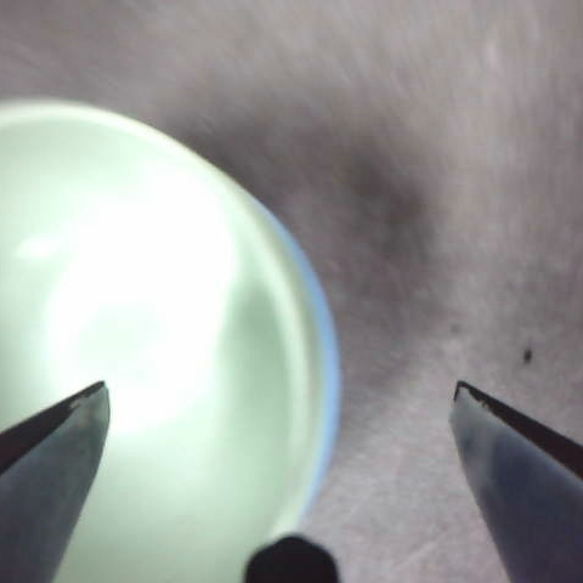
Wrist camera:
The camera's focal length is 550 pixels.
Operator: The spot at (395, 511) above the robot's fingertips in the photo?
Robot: no
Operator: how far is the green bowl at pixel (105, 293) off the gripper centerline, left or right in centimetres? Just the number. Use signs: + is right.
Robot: -6.7
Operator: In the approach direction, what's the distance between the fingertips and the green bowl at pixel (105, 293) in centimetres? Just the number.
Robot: 7.6
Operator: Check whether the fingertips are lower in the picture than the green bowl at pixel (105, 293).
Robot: yes
